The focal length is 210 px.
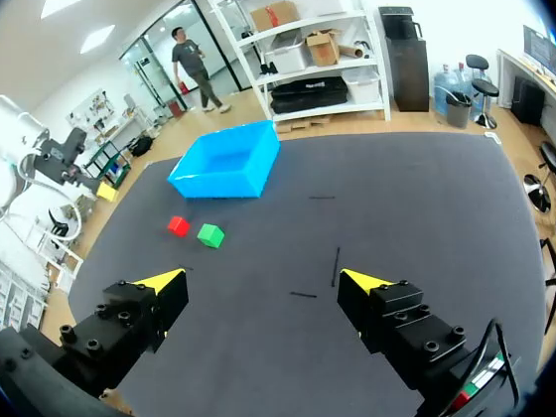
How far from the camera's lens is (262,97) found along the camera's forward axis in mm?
1756

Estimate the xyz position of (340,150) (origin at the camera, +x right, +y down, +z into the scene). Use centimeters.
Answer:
(12.8, -11.8, 40.8)

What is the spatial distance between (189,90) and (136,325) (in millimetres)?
4561

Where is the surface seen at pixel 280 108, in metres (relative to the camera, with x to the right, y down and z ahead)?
(0.029, -0.934, 1.817)

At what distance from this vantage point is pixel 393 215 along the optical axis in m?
0.279

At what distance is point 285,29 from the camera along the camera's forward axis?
1152 millimetres

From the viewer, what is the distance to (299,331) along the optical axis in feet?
0.750

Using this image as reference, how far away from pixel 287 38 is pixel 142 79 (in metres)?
3.431

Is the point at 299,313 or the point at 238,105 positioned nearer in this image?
the point at 299,313

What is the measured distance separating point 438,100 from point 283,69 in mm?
1408

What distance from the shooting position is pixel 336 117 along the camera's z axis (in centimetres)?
179.7

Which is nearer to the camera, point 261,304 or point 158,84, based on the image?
point 261,304

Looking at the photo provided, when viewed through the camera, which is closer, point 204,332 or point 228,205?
point 204,332

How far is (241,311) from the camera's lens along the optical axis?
0.271 meters

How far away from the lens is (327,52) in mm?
1195

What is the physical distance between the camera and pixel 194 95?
3.547 meters

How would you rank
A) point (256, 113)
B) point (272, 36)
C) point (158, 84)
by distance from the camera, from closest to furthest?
point (272, 36) → point (256, 113) → point (158, 84)

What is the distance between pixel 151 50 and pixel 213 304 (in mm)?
4558

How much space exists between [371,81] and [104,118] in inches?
177.69

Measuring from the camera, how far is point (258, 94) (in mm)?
1714

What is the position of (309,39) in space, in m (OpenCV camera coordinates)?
(0.238, -1.201, 1.128)

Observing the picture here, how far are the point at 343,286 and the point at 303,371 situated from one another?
0.534ft

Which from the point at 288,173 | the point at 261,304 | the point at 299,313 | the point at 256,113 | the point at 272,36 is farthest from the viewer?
the point at 256,113
